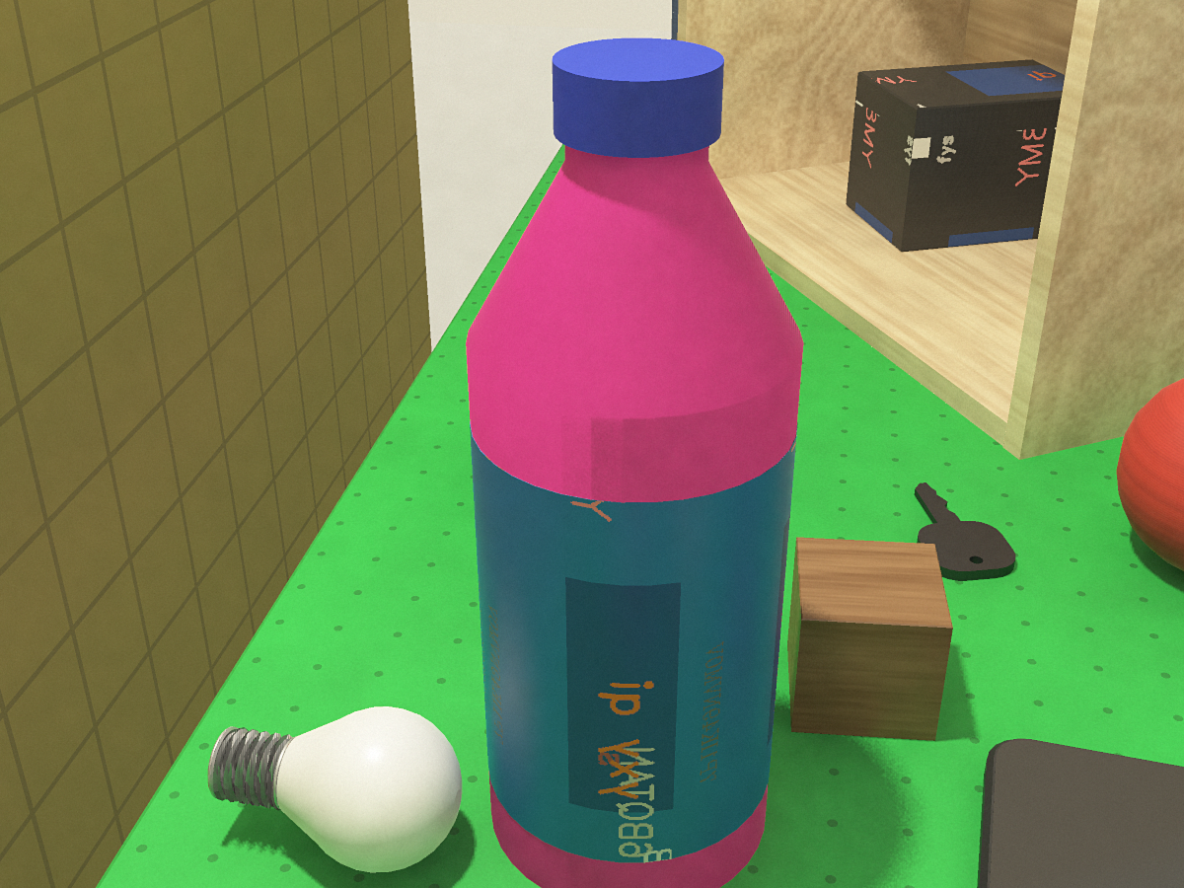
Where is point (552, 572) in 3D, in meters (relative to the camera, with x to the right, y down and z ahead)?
(-0.008, 0.024, 0.259)

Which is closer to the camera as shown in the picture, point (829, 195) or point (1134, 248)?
point (1134, 248)

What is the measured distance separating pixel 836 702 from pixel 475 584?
116 millimetres

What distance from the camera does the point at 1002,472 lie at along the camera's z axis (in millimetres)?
460

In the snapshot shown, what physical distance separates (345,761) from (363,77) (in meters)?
0.513

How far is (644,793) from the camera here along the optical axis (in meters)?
0.282

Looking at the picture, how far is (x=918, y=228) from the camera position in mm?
601

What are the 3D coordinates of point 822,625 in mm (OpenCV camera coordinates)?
(55, 44, 331)

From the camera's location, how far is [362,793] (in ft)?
0.949

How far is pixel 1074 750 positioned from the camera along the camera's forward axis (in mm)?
331

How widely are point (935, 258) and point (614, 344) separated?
0.395 meters

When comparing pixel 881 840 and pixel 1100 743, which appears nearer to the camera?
pixel 881 840

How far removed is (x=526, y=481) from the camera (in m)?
0.253

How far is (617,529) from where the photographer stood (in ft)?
0.820

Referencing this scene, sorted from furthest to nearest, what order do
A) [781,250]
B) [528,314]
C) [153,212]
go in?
1. [781,250]
2. [153,212]
3. [528,314]

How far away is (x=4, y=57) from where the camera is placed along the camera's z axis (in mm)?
412

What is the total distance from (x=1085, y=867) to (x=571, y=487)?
0.486ft
